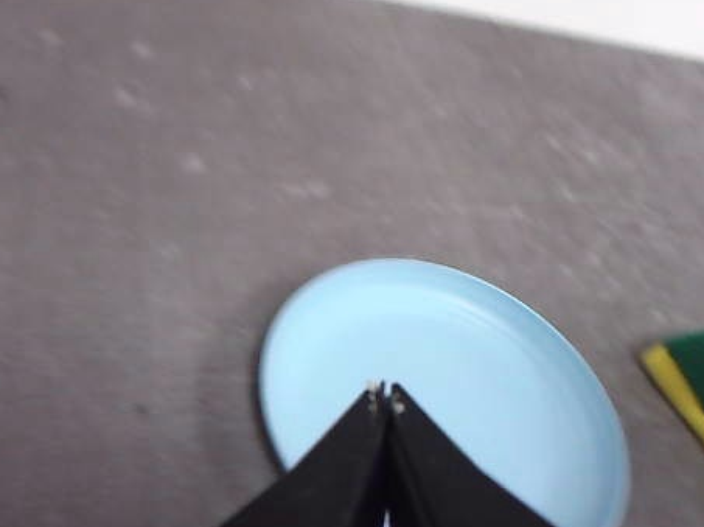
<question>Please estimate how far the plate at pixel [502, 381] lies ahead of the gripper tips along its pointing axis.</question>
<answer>0.255 metres</answer>
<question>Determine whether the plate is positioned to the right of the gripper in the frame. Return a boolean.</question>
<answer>true</answer>
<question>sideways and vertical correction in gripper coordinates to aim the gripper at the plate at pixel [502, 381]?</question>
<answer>0.070 metres right, then 0.141 metres down</answer>
